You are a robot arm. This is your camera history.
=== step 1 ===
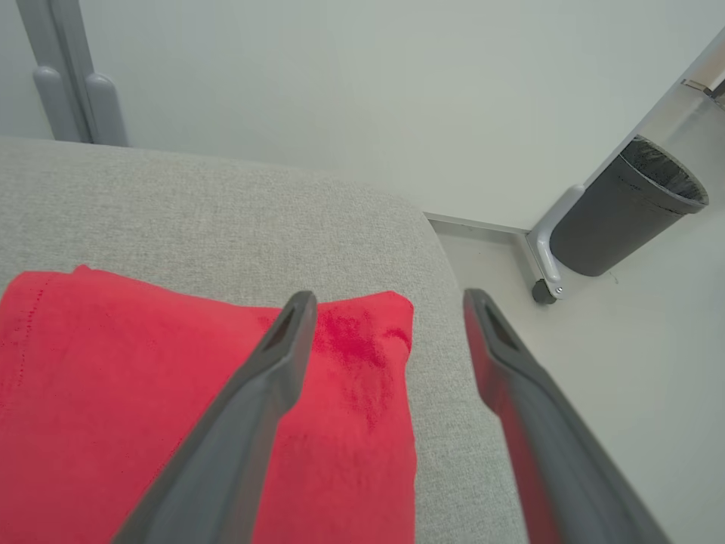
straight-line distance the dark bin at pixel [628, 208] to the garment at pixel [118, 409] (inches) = 38.8
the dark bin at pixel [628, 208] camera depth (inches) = 32.1
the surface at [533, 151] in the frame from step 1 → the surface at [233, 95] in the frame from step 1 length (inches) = 24.0
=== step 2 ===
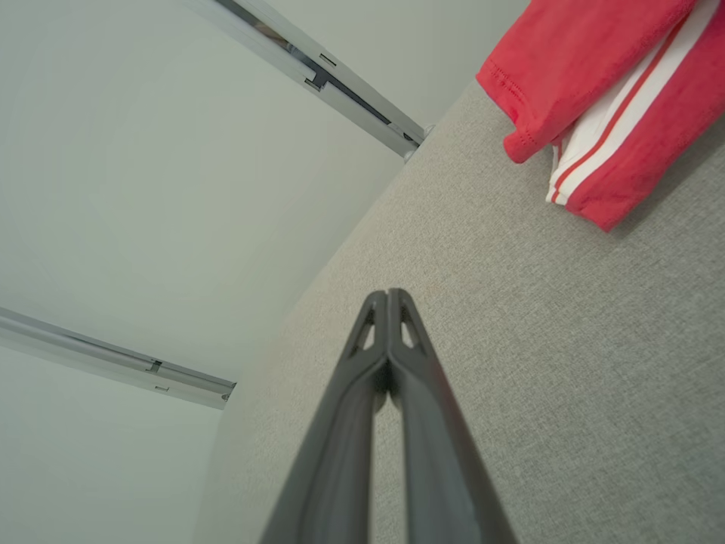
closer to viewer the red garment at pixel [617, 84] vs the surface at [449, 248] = red garment at pixel [617, 84]
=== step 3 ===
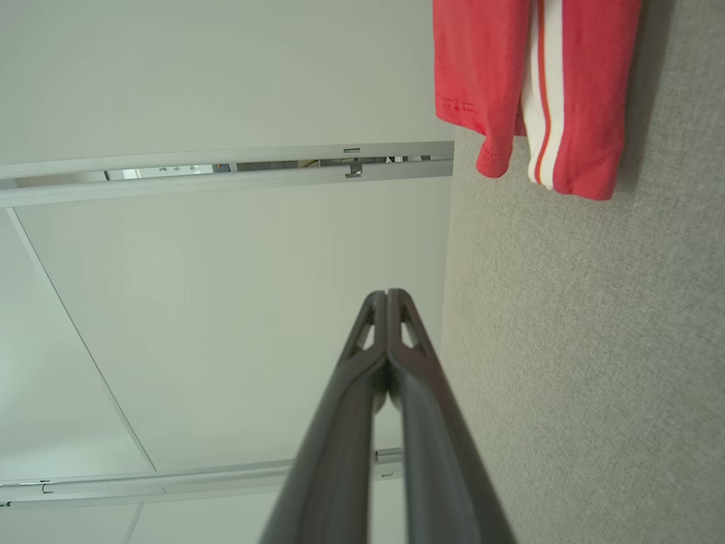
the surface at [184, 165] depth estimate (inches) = 25.0
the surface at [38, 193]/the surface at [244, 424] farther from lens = surface at [244, 424]
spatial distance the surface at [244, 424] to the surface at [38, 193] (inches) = 25.4
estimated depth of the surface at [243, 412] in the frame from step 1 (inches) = 2.9
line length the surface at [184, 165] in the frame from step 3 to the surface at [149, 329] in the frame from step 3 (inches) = 14.0
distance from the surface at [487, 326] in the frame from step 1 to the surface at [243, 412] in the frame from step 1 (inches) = 2.3
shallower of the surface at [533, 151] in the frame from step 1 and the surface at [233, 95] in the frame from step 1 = surface at [233, 95] in the frame from step 1
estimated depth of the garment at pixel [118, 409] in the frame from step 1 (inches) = 6.4
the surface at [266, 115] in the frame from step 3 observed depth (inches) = 23.6
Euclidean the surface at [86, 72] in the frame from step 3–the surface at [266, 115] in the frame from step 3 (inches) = 10.7
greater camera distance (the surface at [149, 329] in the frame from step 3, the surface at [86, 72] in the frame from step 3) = surface at [149, 329] in the frame from step 3
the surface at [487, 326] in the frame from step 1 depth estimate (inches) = 3.5
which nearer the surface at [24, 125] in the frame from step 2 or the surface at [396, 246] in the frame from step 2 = surface at [396, 246] in the frame from step 2
